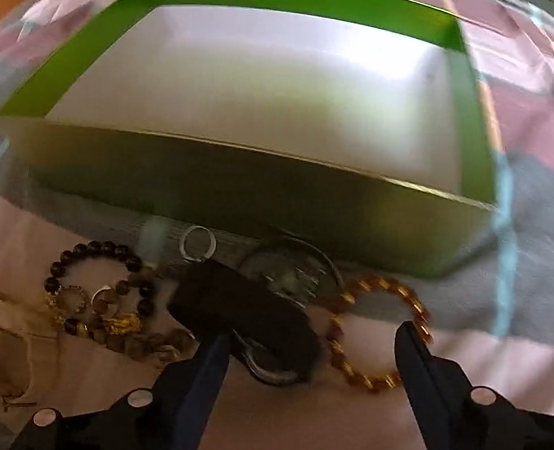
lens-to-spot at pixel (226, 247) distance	0.19 meters
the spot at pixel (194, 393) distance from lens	0.08 meters
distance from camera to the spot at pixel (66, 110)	0.22 meters
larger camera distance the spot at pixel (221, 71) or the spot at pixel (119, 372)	the spot at pixel (221, 71)
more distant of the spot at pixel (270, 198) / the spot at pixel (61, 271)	the spot at pixel (61, 271)
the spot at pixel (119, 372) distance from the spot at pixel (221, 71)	0.24 meters
